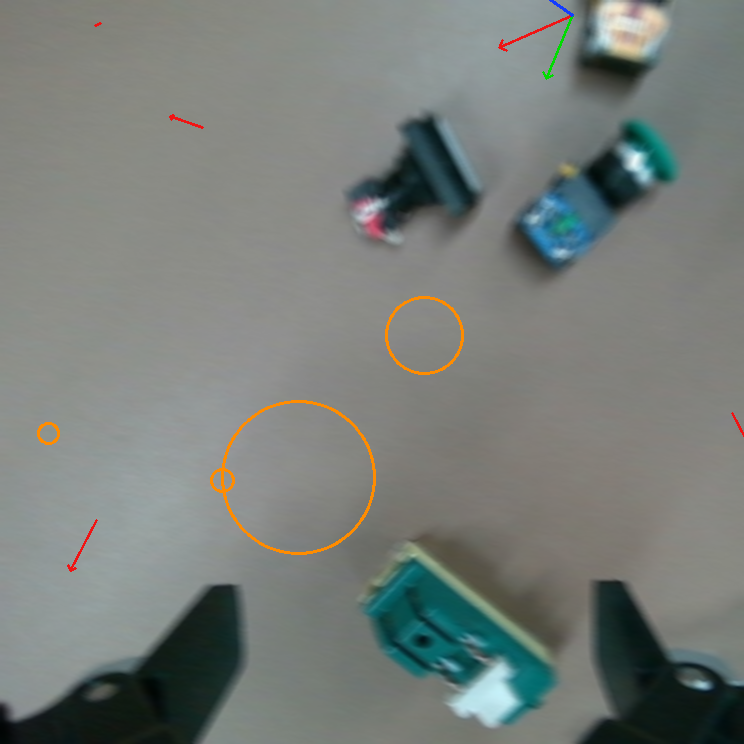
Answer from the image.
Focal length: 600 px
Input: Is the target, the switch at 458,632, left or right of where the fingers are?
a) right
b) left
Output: a
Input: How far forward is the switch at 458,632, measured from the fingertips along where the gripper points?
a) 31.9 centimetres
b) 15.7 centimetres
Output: b
